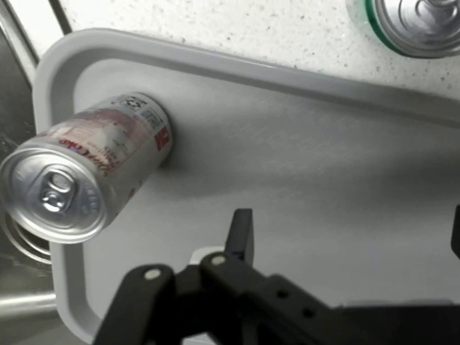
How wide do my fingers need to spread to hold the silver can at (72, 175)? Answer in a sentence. To grasp the silver can at (72, 175), the gripper must open about 5.6 cm.
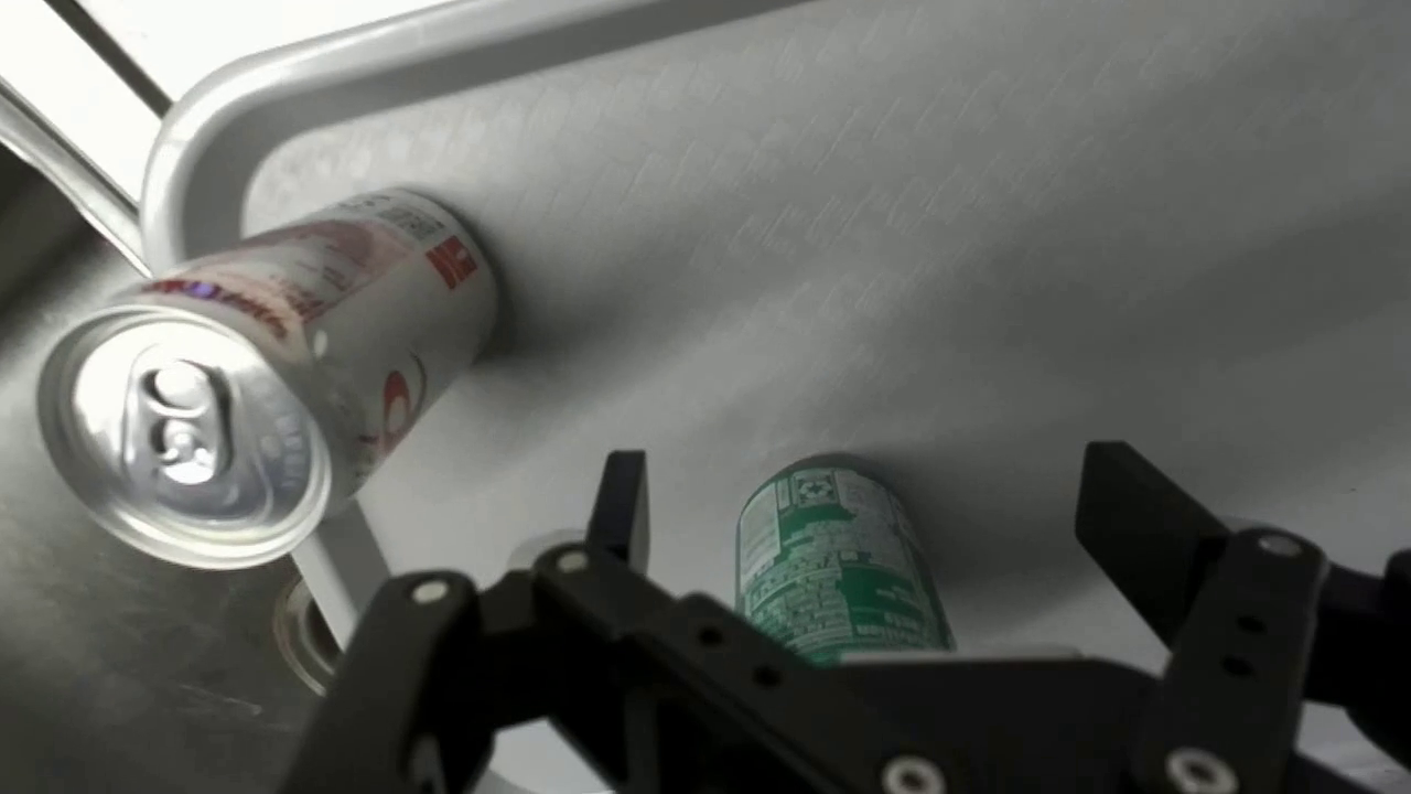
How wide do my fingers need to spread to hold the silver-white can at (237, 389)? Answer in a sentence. To grasp the silver-white can at (237, 389), the gripper must open about 5.1 cm.
